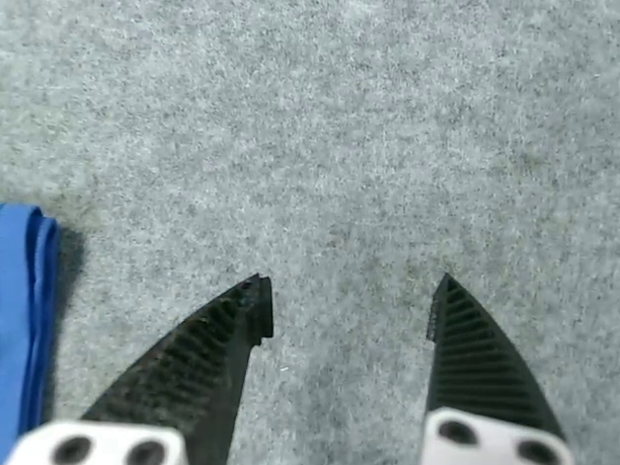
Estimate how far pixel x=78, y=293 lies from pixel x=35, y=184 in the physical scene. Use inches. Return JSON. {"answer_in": 1.7}
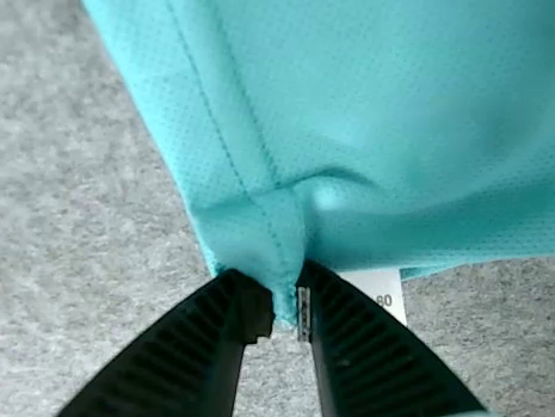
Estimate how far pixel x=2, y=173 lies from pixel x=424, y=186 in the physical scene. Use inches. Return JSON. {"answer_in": 3.7}
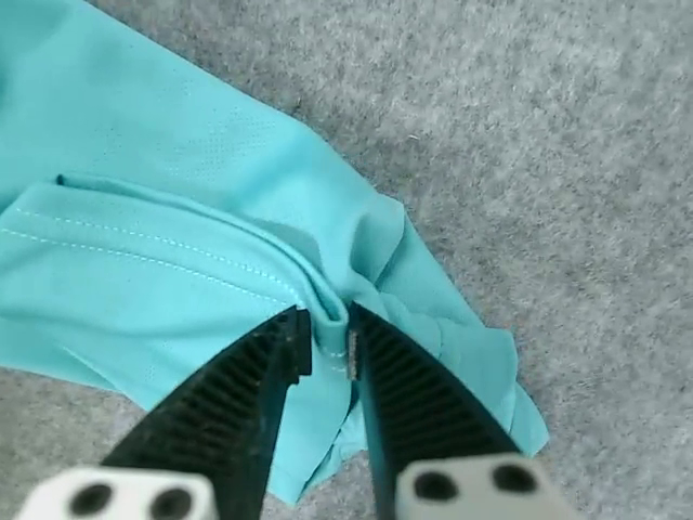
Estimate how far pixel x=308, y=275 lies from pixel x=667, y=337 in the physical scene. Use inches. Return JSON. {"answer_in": 5.9}
